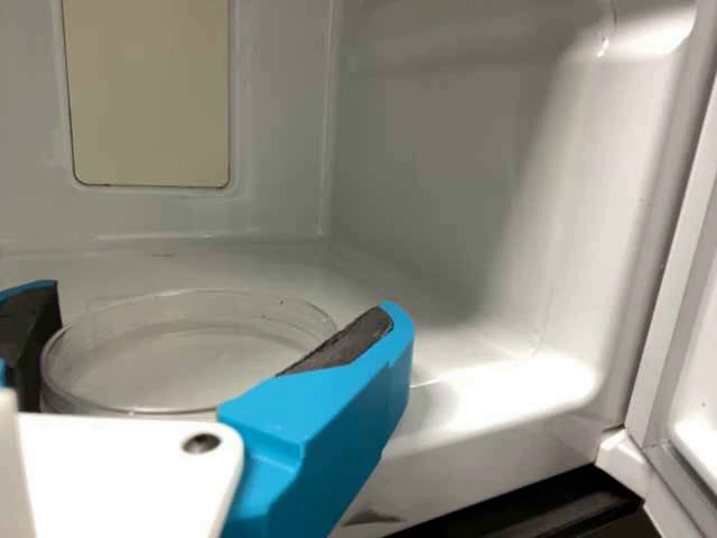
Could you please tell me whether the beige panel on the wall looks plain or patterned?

The beige panel looks plain, with no visible pattern.

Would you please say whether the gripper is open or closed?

The gripper is open, with its fingers spread apart.

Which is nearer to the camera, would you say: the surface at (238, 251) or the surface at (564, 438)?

The surface at (564, 438)

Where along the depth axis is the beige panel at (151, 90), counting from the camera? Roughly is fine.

0.34 meters

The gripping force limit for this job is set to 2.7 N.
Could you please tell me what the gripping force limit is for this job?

The gripping force limit is 2.7 N.

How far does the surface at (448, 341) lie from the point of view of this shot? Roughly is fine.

0.24 meters

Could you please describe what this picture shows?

A gripper with blue and black fingers is positioned around a clear, shallow round dish inside a white microwave-like compartment with a beige panel on its wall.

